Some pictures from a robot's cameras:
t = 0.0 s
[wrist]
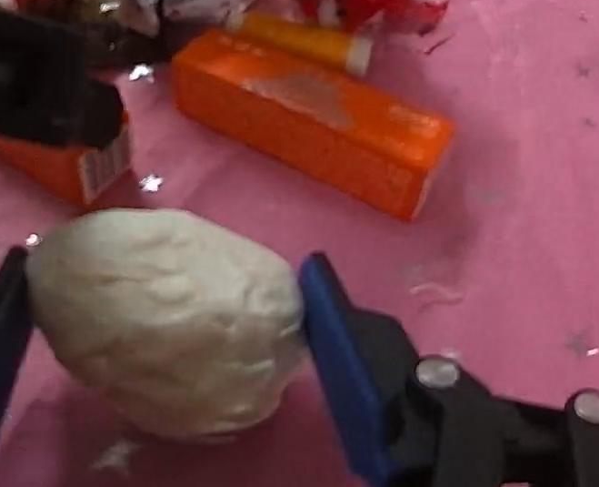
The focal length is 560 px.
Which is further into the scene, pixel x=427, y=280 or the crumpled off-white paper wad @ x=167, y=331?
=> Pixel x=427, y=280
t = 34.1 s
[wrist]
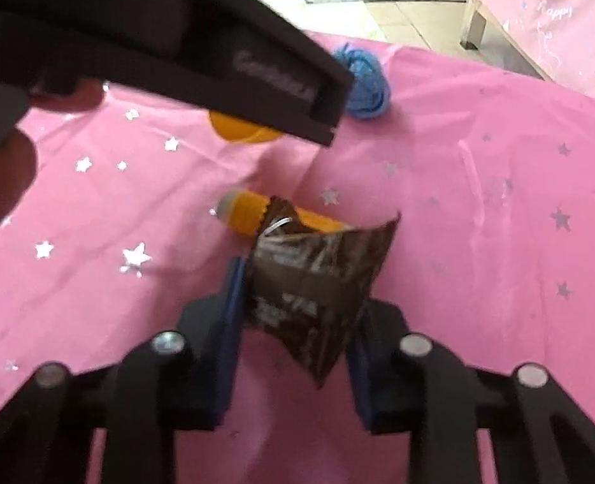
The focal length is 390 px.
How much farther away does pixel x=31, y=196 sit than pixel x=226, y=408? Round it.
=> 11 centimetres
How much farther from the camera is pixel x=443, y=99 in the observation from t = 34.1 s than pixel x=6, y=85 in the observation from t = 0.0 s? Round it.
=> 13 centimetres
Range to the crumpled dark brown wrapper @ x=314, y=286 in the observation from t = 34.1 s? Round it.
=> 10 centimetres
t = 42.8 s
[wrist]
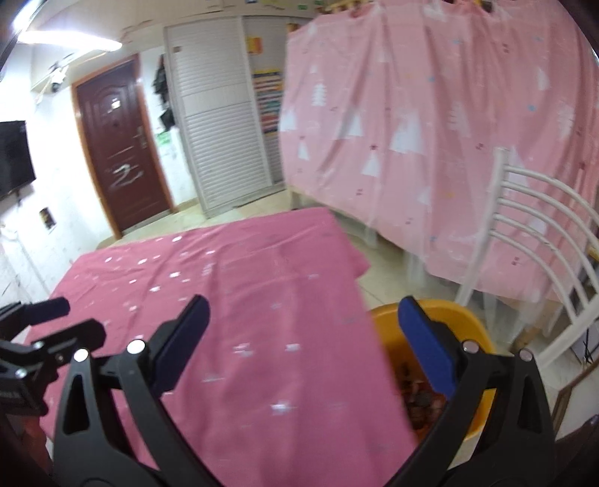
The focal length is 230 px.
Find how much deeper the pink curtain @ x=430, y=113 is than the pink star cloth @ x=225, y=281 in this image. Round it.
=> 51 centimetres
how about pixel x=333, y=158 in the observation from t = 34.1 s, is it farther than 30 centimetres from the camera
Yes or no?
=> No
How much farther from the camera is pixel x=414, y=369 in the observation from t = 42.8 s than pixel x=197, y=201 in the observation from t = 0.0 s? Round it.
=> 20 centimetres
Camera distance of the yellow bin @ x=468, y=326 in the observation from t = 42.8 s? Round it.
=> 27 centimetres
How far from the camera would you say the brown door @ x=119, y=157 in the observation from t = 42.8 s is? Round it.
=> 187 centimetres
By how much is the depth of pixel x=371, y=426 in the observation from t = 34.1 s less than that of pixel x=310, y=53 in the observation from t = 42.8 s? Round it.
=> 111 centimetres
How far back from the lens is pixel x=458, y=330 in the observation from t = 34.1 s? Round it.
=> 14 centimetres
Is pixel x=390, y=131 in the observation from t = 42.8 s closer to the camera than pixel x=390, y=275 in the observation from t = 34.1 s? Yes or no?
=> No
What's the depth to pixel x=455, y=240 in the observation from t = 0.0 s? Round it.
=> 17 centimetres
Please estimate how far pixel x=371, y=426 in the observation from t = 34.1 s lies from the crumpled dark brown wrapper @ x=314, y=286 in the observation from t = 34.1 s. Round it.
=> 4 centimetres
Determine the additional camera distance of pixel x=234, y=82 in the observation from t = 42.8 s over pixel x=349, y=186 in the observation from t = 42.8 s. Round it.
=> 43 centimetres
